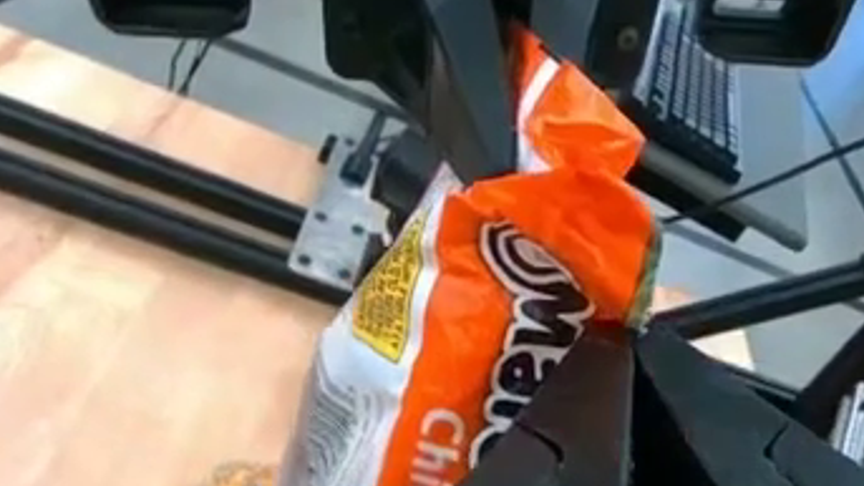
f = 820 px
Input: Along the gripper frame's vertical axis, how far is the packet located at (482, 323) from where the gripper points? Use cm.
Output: 0.3 cm up
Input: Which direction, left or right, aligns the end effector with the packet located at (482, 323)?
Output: left
